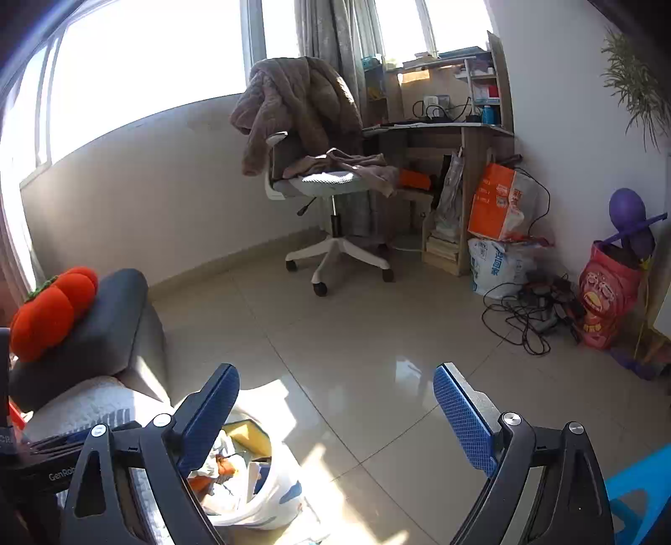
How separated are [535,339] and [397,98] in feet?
5.18

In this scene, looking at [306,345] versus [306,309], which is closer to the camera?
[306,345]

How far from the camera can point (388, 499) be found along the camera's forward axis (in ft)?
1.32

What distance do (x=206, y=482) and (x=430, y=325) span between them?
2.637 ft

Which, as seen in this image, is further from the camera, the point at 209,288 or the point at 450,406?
the point at 209,288

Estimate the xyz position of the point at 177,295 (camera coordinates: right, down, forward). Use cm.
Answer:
(-89.9, 0.5, 126.1)

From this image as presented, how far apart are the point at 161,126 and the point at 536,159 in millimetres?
1793

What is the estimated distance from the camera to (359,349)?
79.9 centimetres

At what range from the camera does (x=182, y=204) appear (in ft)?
3.82

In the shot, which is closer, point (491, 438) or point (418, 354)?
point (491, 438)

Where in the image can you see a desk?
[440,130]

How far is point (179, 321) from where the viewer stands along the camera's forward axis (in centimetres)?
103.5

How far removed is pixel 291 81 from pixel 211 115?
494 millimetres

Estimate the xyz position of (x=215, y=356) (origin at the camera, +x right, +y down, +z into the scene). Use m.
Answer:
(-0.430, 0.219, 0.831)

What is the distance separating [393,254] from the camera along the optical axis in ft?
4.50

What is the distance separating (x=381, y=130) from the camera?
41.38 inches

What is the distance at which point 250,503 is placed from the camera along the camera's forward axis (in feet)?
0.64

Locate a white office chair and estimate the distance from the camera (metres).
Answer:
[331, 180], 0.826 metres

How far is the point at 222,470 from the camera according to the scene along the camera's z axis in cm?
24.3

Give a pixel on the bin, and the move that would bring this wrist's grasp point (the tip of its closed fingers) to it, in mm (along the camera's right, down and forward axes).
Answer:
(273, 503), offset (-78, 214, 99)
